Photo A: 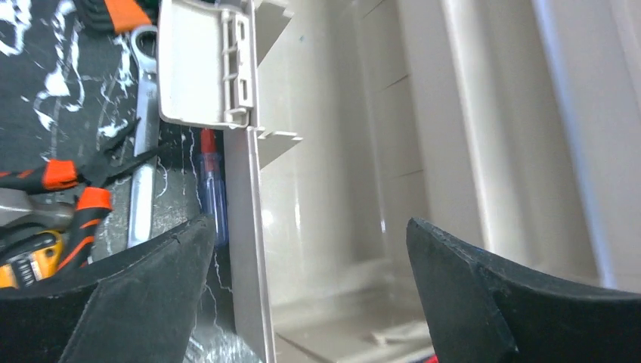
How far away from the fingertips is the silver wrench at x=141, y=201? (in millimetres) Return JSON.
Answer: {"answer_mm": 172}
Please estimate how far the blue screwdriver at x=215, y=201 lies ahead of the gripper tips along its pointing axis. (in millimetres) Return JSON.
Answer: {"answer_mm": 86}
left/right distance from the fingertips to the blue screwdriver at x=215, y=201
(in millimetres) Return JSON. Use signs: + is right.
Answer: {"right_mm": -83}
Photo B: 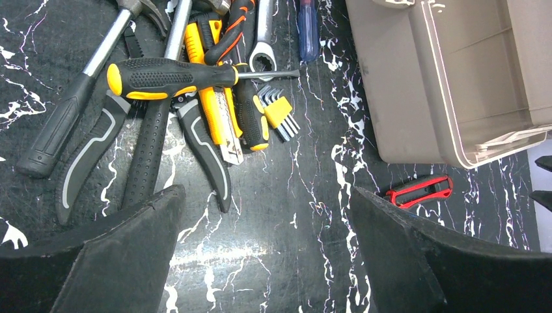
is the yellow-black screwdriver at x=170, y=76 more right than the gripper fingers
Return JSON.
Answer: {"answer": false}
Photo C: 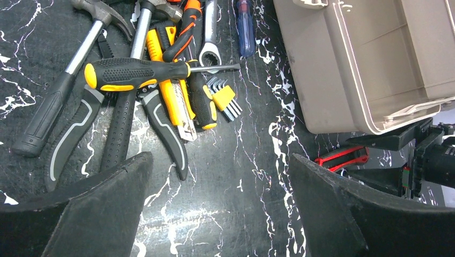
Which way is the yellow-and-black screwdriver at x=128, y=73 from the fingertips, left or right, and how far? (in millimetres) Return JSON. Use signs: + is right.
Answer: {"right_mm": -80}
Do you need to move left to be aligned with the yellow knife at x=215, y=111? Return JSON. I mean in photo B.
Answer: {"answer": true}
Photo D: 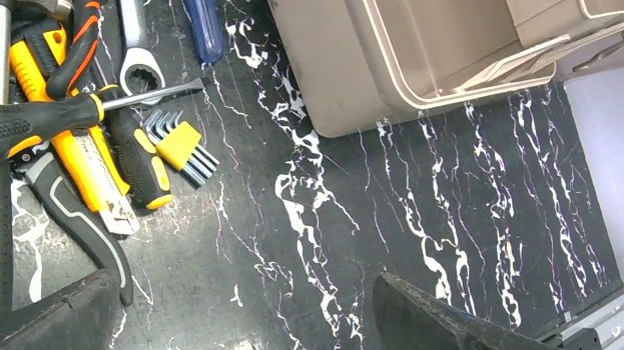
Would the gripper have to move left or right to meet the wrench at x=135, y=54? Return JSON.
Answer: {"answer": "left"}
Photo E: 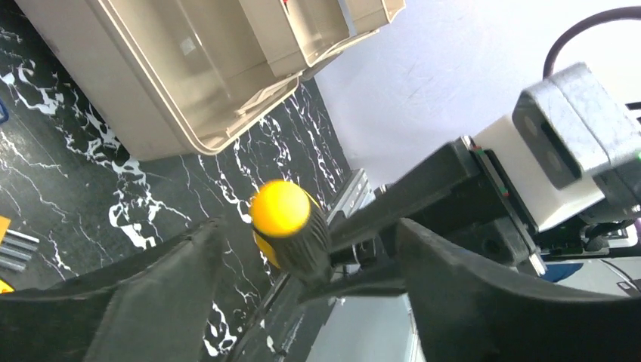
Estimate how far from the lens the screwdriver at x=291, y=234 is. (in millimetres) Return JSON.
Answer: {"answer_mm": 111}
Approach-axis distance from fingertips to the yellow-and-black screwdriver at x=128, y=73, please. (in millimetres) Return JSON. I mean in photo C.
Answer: {"answer_mm": 85}
